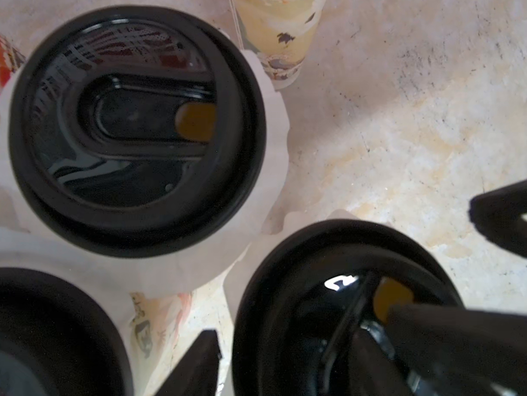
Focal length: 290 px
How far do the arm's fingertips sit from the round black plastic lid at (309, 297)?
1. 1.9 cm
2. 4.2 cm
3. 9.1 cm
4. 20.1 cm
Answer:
1
